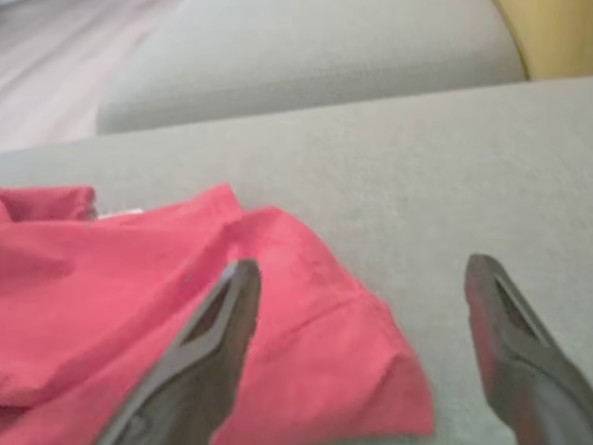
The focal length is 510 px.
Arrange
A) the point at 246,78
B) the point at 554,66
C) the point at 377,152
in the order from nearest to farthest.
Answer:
the point at 377,152
the point at 554,66
the point at 246,78

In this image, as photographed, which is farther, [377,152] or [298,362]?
[377,152]

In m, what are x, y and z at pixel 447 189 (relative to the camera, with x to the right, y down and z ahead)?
(0.091, -0.020, 0.298)

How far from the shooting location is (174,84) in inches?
25.90

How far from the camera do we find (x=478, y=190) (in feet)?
0.959

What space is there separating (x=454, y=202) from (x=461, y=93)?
16.5 centimetres

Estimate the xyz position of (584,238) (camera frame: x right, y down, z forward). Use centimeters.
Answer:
(14.7, 0.8, 24.6)

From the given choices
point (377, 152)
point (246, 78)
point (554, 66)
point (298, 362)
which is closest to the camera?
point (298, 362)

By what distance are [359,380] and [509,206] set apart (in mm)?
149

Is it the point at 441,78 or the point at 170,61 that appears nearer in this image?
the point at 441,78

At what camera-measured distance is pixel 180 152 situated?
16.75 inches

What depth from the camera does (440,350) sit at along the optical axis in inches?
8.52

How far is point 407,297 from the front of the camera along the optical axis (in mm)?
242

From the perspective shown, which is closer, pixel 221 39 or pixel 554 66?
pixel 554 66

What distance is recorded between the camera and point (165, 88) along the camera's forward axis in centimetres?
65.9

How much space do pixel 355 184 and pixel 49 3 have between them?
3.286 meters

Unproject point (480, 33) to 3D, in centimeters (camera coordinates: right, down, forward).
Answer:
(22.5, -23.2, 60.6)

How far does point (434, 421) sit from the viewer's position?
0.195m

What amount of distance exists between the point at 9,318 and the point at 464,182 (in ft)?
0.814

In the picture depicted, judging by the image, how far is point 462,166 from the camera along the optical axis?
1.034ft

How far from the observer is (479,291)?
0.093 meters

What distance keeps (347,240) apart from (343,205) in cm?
3.3

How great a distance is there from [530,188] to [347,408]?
17.8 centimetres
